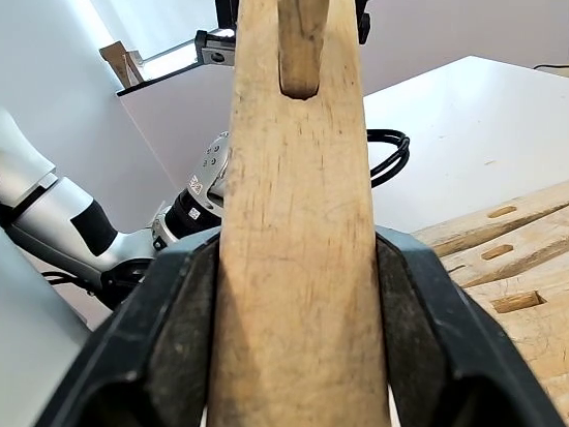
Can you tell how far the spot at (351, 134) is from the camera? About 9.9 centimetres from the camera.
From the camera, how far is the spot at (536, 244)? I'd estimate 29.4 centimetres.
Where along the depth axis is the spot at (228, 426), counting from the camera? Estimated at 6.8 centimetres.
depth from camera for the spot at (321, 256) Maybe 8.3 centimetres.
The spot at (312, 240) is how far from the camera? 8.5 centimetres.
